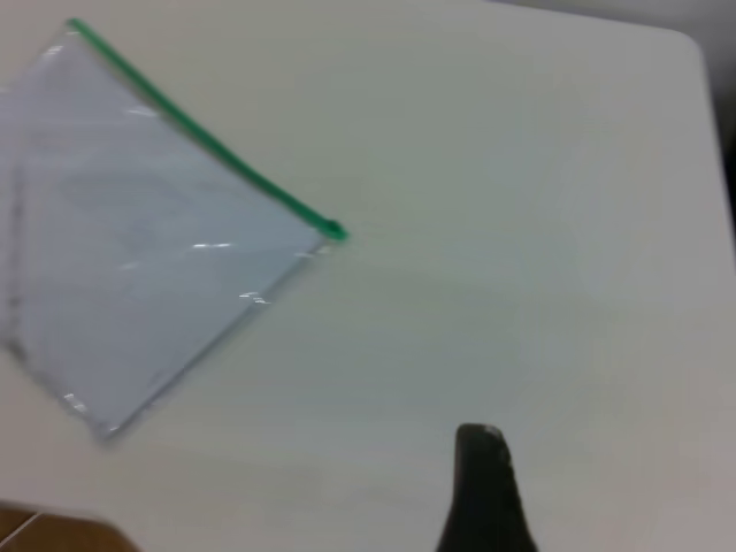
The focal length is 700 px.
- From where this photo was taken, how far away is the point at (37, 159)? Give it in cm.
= 59
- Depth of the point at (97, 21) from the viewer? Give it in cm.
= 68
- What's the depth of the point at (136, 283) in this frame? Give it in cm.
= 53
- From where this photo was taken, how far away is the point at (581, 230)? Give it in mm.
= 588
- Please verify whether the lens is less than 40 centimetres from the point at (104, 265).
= no
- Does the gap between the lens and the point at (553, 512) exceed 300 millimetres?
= yes
